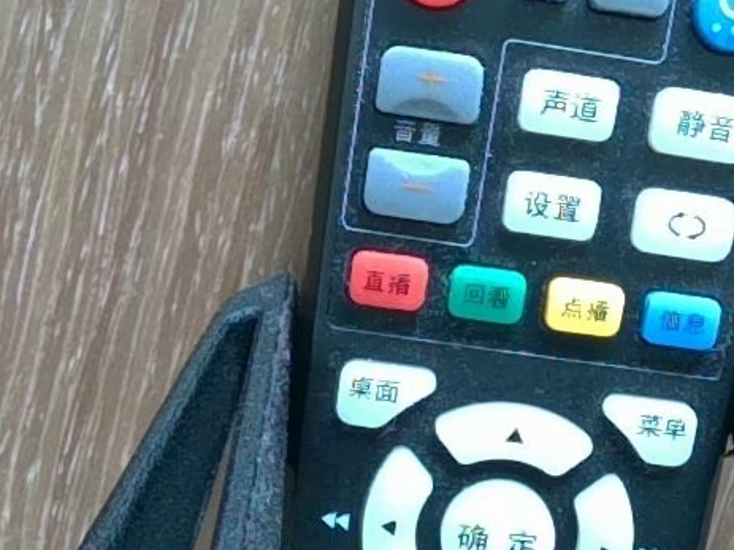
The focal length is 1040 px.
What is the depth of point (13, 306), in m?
0.131
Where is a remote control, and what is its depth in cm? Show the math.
Location: (573, 24)
Edges: (300, 339), (726, 409)
Size in the image = √((726 - 300)² + (409 - 339)²) = 432 px
True size ≈ 4.8 cm
Distance = focal length × true size / size in the image = 1040 × 4.8 / 432 = 11.6 cm
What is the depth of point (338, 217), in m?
0.112
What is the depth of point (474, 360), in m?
0.115
